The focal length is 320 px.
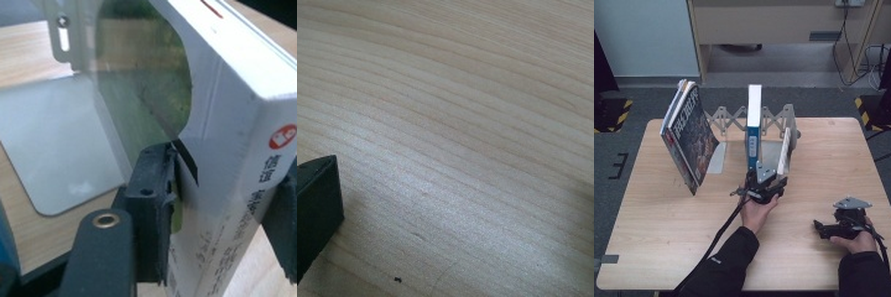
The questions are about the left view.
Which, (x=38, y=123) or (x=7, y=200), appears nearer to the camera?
(x=7, y=200)

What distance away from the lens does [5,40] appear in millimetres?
329

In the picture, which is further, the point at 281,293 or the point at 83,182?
the point at 83,182

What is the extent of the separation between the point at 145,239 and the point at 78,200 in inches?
4.79

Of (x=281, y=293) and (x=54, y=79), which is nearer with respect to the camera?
(x=281, y=293)

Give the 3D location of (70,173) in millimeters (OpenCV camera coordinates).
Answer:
(-48, 16, 204)

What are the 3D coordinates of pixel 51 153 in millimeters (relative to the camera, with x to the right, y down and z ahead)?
(-63, 3, 216)

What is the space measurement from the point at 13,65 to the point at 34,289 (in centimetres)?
27.1

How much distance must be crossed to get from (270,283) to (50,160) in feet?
0.491

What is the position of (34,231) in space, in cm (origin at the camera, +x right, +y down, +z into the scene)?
(-6.0, 4.5, 17.6)

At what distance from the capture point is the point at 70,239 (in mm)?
174

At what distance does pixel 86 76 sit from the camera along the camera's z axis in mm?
283

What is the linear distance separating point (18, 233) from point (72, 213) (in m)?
0.029

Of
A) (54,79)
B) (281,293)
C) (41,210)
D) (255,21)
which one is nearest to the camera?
(281,293)

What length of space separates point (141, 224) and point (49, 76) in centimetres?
24.0

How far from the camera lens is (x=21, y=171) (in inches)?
8.02

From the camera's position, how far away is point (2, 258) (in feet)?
0.451

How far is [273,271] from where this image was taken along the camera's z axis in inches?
6.38

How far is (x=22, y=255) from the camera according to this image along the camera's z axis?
166 millimetres

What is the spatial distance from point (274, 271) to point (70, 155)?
0.467 feet

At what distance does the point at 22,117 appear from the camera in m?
0.242

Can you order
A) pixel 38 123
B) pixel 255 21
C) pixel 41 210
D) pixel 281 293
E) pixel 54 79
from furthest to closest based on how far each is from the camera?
1. pixel 255 21
2. pixel 54 79
3. pixel 38 123
4. pixel 41 210
5. pixel 281 293

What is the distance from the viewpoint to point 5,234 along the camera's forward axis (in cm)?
14.5
